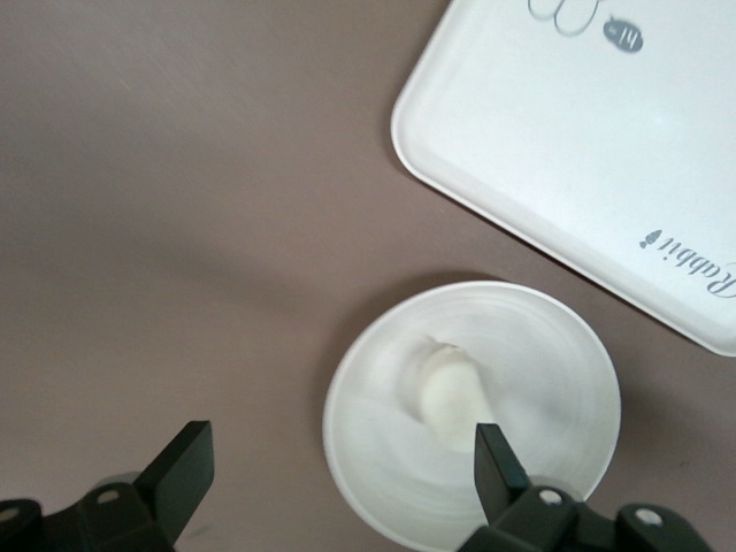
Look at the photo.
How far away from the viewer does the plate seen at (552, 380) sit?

312mm

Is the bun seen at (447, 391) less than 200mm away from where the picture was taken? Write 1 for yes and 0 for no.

0

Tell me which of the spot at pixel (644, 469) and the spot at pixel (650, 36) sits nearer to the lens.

the spot at pixel (650, 36)

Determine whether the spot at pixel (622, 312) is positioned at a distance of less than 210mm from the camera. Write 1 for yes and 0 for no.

0

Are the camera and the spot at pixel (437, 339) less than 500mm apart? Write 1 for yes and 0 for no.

1

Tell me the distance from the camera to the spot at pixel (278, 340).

305mm

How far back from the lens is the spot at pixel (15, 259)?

288mm

